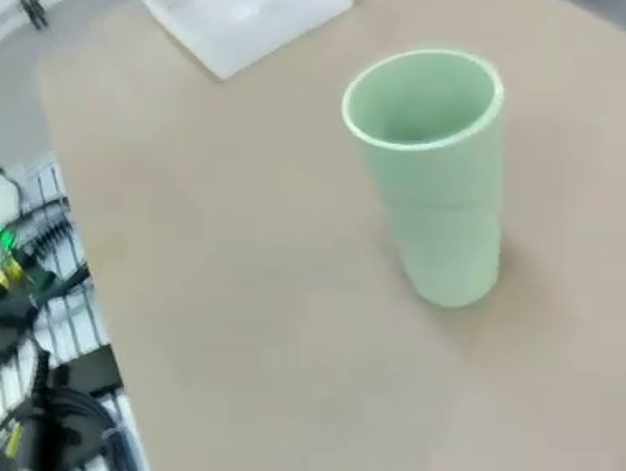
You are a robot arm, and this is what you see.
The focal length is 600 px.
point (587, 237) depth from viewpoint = 42cm
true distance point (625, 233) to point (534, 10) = 32cm
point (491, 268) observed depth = 39cm
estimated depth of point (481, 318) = 40cm
